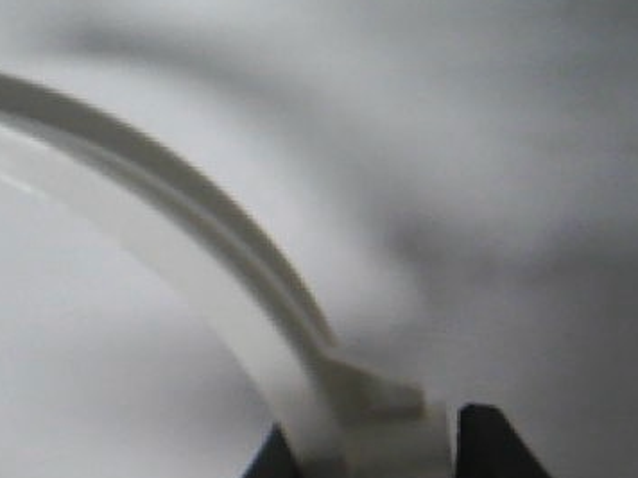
measured depth of pixel (368, 416): 10.8 centimeters
3D dist pixel (228, 477) to pixel (92, 58): 7.5 centimeters
sensor-to-pixel (180, 298) distance: 15.1 centimeters
depth reading for pixel (92, 58): 14.2 centimeters
distance camera to pixel (160, 170): 10.8 centimeters
measured depth of pixel (228, 477): 15.9 centimeters
